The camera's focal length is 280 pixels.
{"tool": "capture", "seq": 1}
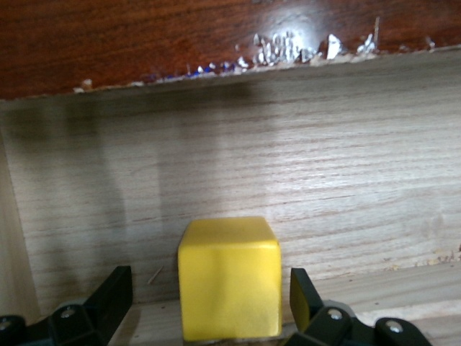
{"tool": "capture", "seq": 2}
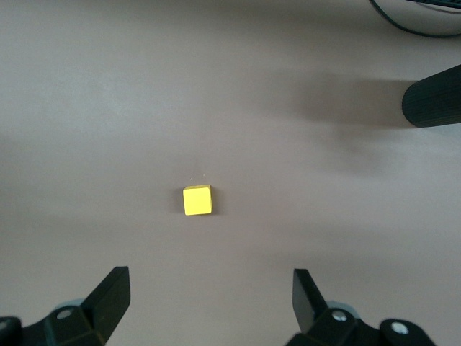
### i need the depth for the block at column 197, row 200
around 526 mm

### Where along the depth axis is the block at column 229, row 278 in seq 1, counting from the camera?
around 136 mm

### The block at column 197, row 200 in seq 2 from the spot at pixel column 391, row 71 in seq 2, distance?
around 470 mm

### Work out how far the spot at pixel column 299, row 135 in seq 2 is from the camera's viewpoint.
around 568 mm

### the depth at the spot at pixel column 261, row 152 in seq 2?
around 570 mm

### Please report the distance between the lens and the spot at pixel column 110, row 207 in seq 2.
around 574 mm

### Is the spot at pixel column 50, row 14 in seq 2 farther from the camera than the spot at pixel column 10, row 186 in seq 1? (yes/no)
yes

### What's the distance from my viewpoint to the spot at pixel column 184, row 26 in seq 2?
around 551 mm

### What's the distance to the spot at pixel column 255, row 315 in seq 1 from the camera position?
around 138 mm

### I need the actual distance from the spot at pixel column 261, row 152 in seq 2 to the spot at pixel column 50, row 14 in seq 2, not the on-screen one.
around 500 mm

